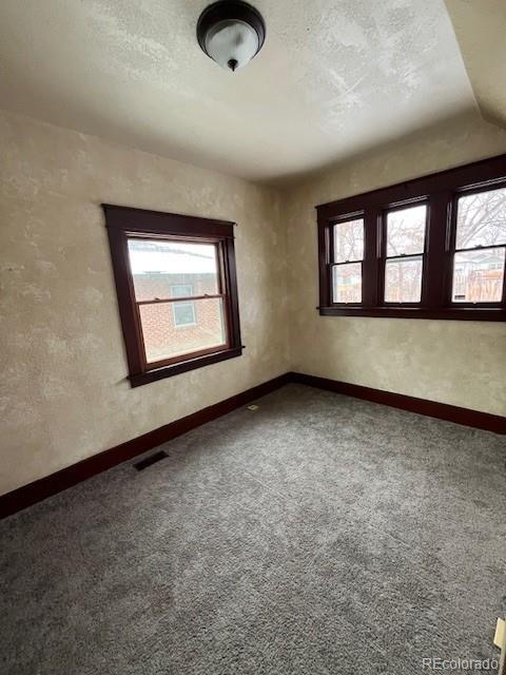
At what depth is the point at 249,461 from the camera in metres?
2.30

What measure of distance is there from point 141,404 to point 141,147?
7.30 feet

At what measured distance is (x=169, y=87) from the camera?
161 centimetres

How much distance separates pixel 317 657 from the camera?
106cm

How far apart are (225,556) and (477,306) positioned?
109 inches

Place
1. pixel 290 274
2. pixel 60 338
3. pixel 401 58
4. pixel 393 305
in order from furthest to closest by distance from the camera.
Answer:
pixel 290 274, pixel 393 305, pixel 60 338, pixel 401 58

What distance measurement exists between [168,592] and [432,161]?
3.65 metres

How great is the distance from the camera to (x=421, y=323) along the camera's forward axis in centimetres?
274

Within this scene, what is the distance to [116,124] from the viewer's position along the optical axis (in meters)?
1.97

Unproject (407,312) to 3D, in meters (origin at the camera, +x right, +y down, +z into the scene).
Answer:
(1.57, -0.25, 2.78)

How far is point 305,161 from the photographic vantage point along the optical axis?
2807mm

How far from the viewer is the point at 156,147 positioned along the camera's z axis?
2311mm

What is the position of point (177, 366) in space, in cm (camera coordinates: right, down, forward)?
(-74, 29, 270)

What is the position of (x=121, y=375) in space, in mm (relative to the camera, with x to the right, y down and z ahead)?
(-1140, 334, 2377)

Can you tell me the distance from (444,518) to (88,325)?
2.77 m

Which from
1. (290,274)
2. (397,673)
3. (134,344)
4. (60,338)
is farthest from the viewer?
(290,274)

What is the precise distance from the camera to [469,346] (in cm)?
250

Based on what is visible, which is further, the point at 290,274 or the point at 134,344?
the point at 290,274

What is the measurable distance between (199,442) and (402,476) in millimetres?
1729

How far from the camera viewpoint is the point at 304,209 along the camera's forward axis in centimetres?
345

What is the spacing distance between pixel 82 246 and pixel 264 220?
6.93 feet

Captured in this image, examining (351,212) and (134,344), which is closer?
(134,344)

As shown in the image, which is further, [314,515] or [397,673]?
[314,515]
